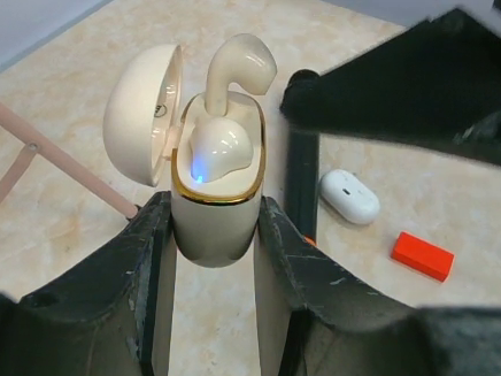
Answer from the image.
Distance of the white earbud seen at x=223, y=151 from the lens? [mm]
114 mm
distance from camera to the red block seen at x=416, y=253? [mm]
453 mm
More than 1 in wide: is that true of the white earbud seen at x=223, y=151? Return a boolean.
False
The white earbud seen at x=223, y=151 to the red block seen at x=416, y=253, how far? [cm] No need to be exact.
40 cm
